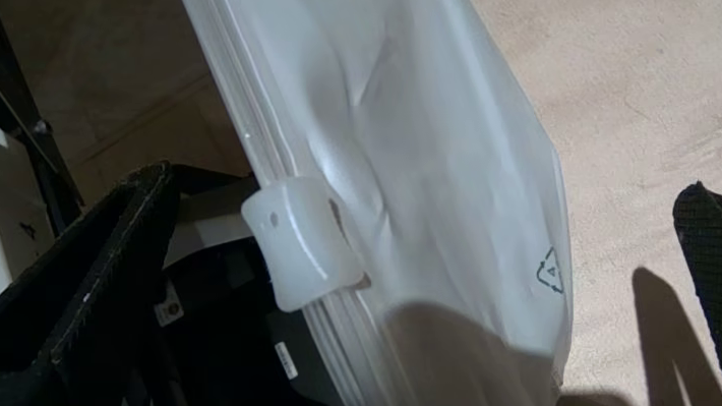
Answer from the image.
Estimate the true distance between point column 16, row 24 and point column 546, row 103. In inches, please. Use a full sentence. distance from point column 16, row 24 to point column 546, row 103 is roughly 52.0 inches
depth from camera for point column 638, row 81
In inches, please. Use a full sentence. Point column 638, row 81 lies at roughly 7.3 inches from the camera.
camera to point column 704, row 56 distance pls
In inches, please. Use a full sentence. The estimated depth of point column 704, row 56 from the camera is 7.3 inches.
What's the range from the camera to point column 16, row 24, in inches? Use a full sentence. Point column 16, row 24 sits 49.7 inches from the camera.
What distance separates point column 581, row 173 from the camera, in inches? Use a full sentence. The depth of point column 581, row 173 is 7.2 inches.
